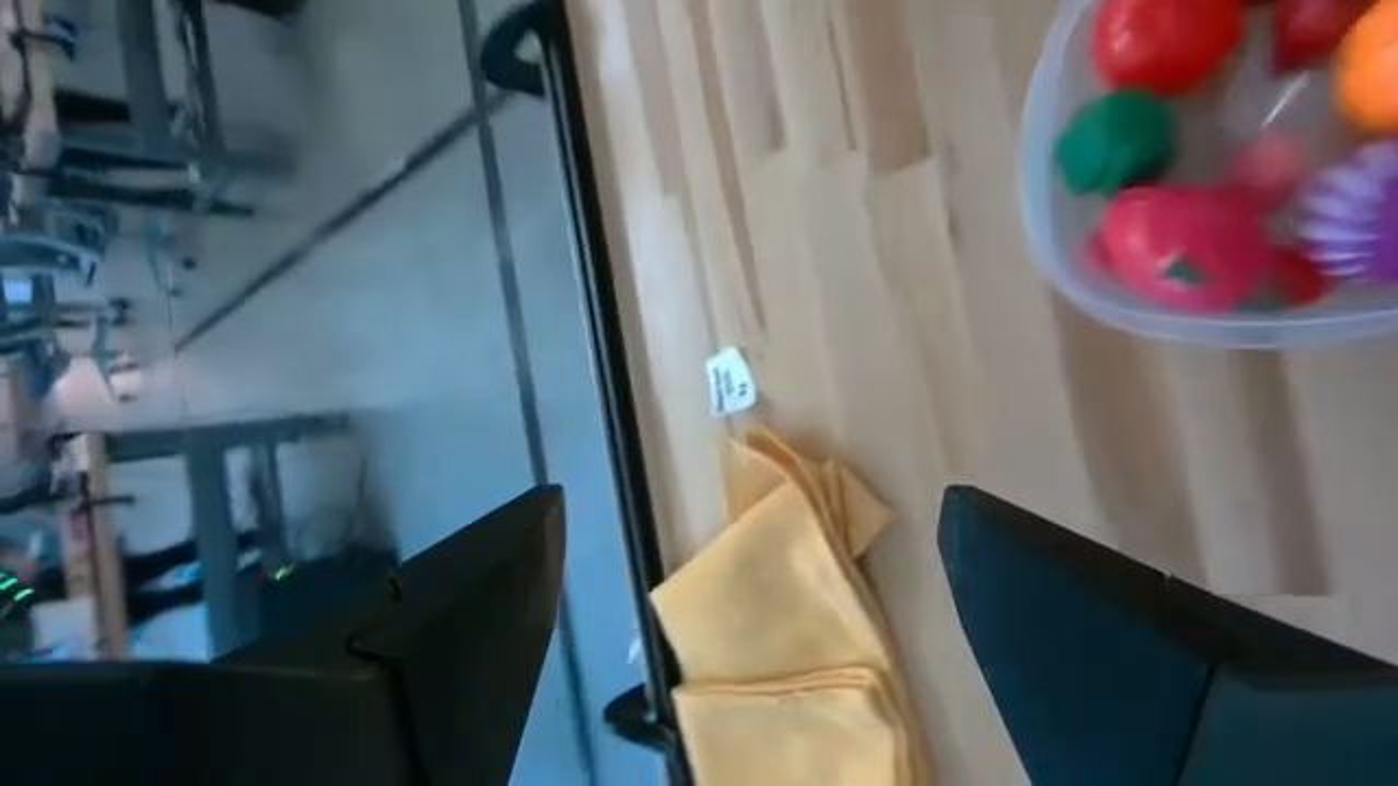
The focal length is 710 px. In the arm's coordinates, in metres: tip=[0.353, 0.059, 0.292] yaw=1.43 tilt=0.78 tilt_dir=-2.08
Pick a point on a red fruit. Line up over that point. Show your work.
Red fruit: at (1191, 258)
Spot straight below the gripper: (1165, 396)
Gap right in the image ≈ 0.015 m
Gap up in the image ≈ 0.060 m
Image right, in the arm's axes = (cos(yaw), sin(yaw)) = (cos(1.43), sin(1.43)) = (0.140, 0.990)
Image up, in the arm's axes = (-sin(yaw), cos(yaw)) = (-0.990, 0.140)
Move = gap right · image right + gap up · image up = 0.015 · (0.140, 0.990) + 0.060 · (-0.990, 0.140) = (-0.057, 0.023) m
Target = tip + move = (0.353, 0.059) + (-0.057, 0.023) = (0.296, 0.082) m
Distance to move = √((-0.057)² + 0.023²) = 0.061 m
Lined up before the move (within 0.02 m)? 0.061 ≥ 0.02, so no
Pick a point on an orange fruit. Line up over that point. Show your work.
Orange fruit: at (1366, 57)
Spot straight below the gripper: (1165, 396)
Gap right in the image ≈ 0.061 m
Gap up in the image ≈ 0.125 m
Image right, in the arm's axes = (cos(yaw), sin(yaw)) = (cos(1.43), sin(1.43)) = (0.140, 0.990)
Image up, in the arm's axes = (-sin(yaw), cos(yaw)) = (-0.990, 0.140)
Move = gap right · image right + gap up · image up = 0.061 · (0.140, 0.990) + 0.125 · (-0.990, 0.140) = (-0.115, 0.078) m
Target = tip + move = (0.353, 0.059) + (-0.115, 0.078) = (0.238, 0.137) m
Distance to move = √((-0.115)² + 0.078²) = 0.139 m
Lined up before the move (within 0.02 m)? 0.139 ≥ 0.02, so no
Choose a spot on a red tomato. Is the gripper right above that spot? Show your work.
Red tomato: at (1163, 40)
Spot straight below the gripper: (1165, 396)
Gap right in the image ≈ 0.002 m
Gap up in the image ≈ 0.146 m
Image right, in the arm's axes = (cos(yaw), sin(yaw)) = (cos(1.43), sin(1.43)) = (0.140, 0.990)
Image up, in the arm's axes = (-sin(yaw), cos(yaw)) = (-0.990, 0.140)
Move = gap right · image right + gap up · image up = 0.002 · (0.140, 0.990) + 0.146 · (-0.990, 0.140) = (-0.144, 0.022) m
Target = tip + move = (0.353, 0.059) + (-0.144, 0.022) = (0.209, 0.081) m
Distance to move = √((-0.144)² + 0.022²) = 0.146 m
Lined up (within 0.02 m)? 0.146 ≥ 0.02, so no
